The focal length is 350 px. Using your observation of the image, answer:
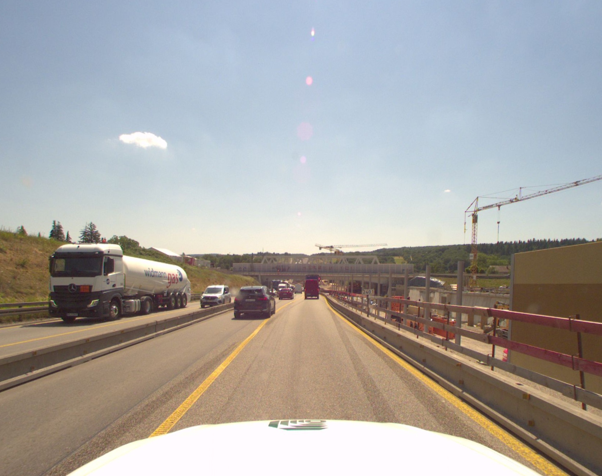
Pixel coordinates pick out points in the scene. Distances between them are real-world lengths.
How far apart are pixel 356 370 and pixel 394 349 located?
224 cm

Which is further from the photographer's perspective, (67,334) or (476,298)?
(476,298)

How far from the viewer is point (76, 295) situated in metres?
15.6

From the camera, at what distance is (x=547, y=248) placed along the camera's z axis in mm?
12994

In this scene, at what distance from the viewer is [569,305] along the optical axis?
38.3 feet

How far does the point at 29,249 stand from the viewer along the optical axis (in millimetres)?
29615

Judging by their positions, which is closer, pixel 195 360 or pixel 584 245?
pixel 195 360

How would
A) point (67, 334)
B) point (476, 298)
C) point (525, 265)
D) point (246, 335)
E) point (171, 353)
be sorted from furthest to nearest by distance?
1. point (476, 298)
2. point (525, 265)
3. point (67, 334)
4. point (246, 335)
5. point (171, 353)

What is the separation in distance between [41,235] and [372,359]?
37.0 meters

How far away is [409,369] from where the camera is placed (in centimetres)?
628

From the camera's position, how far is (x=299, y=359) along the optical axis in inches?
281

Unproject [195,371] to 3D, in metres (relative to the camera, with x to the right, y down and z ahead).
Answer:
(-1.92, 2.39, 6.08)

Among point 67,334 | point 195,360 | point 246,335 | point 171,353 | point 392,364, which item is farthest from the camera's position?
point 67,334

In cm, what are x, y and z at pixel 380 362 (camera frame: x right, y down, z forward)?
(160, 250, 694)

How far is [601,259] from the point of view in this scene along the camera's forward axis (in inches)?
420

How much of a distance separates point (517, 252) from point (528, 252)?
0.66 metres

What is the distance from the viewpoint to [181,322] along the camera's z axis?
13264 mm

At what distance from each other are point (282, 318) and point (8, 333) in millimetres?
10916

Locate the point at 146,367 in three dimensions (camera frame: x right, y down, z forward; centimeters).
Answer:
(-298, 244, 640)

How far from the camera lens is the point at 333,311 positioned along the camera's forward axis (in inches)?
853

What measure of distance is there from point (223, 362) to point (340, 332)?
5.51 metres

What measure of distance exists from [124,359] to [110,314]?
10464 millimetres

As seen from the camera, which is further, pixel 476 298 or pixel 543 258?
pixel 476 298
